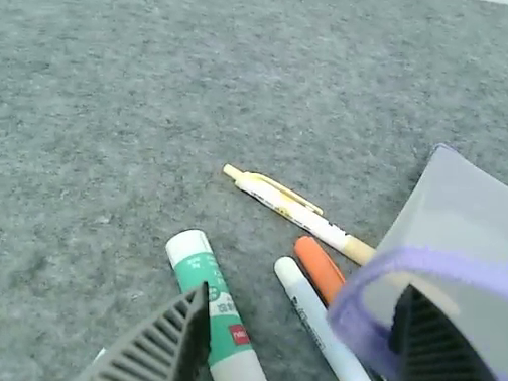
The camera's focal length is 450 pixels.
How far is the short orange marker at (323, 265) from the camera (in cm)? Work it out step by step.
Physical size ~ 1.4 cm
Opposite edges: (308, 275), (332, 260)
Apparent size = sqrt((332 - 308)**2 + (275 - 260)**2) = 28 px
Distance from the camera = focal length * physical size / apparent size = 450 * 1.4 / 28 = 22.5 cm
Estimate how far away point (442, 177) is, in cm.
29.3
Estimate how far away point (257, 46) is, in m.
0.332
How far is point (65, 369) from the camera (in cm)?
18.0
